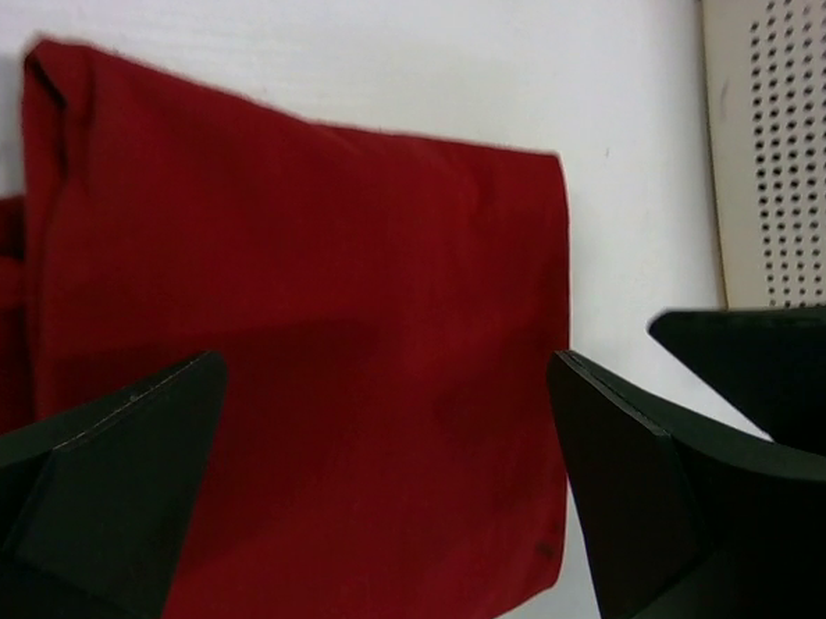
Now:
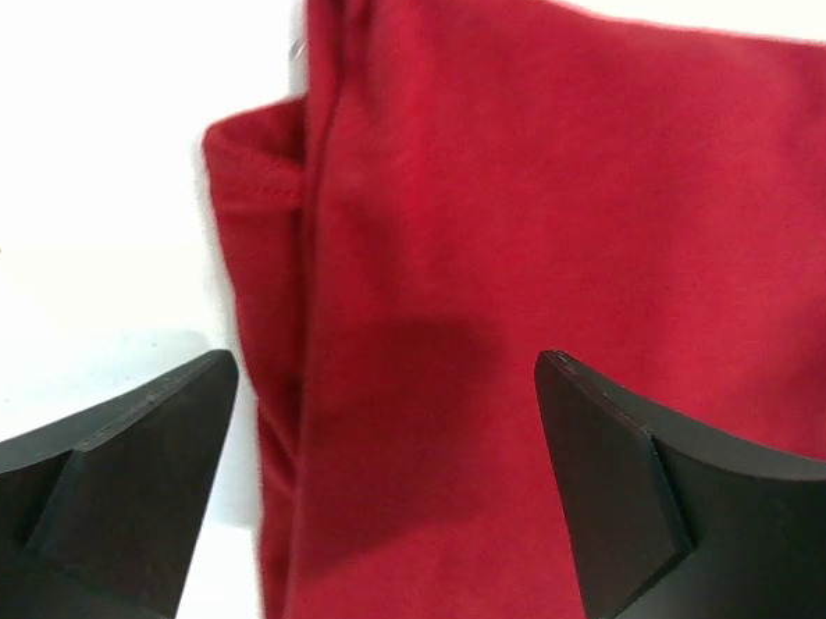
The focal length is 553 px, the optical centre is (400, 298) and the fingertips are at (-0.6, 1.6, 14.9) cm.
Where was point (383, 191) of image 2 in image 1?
[114, 281]
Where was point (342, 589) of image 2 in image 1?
out of view
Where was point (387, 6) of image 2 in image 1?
[110, 108]
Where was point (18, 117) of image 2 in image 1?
out of view
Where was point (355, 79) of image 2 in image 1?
[78, 177]
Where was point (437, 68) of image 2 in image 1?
[166, 165]
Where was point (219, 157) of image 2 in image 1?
out of view
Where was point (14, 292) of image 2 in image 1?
out of view
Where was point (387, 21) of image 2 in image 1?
[111, 122]
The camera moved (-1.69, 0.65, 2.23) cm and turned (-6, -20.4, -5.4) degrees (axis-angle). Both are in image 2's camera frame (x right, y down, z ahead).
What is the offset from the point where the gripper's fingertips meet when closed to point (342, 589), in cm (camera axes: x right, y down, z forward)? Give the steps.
Match in image 1: out of view, so can't triangulate
Depth ≈ 17.3 cm
Right of the camera = (x − centre x) × depth ÷ focal length = (342 − 400) × 17.3 ÷ 553 = -1.8 cm
Down from the camera = (y − centre y) × depth ÷ focal length = (589 − 298) × 17.3 ÷ 553 = 9.1 cm
Offset = (right, down, depth) − fingertips = (-1.8, 9.1, 17.3) − (-0.6, 1.6, 14.9) = (-1.2, 7.5, 2.4) cm
Between the fingers? no
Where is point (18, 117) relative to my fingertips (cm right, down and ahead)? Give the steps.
Match in image 1: out of view, so can't triangulate
Depth ≈ 13.9 cm
Right of the camera = (x − centre x) × depth ÷ focal length = (18 − 400) × 13.9 ÷ 553 = -9.6 cm
Down from the camera = (y − centre y) × depth ÷ focal length = (117 − 298) × 13.9 ÷ 553 = -4.5 cm
Offset = (right, down, depth) − fingertips = (-9.6, -4.5, 13.9) − (-0.6, 1.6, 14.9) = (-9.0, -6.1, -1.0) cm
Between the fingers? no
